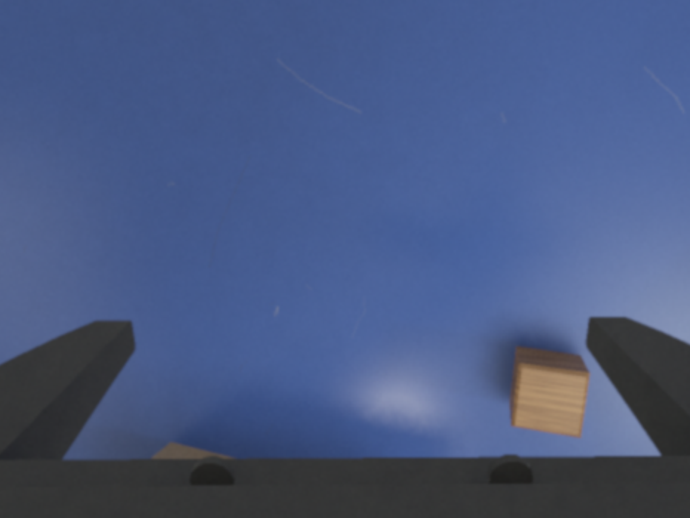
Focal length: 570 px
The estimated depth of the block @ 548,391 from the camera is 22 centimetres.
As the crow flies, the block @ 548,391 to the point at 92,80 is 25 centimetres.
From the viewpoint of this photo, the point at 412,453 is 26 centimetres away.
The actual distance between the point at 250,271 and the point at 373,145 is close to 8 centimetres.
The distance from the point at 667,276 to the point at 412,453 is 13 centimetres.
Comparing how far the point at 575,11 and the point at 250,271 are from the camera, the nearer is the point at 575,11.
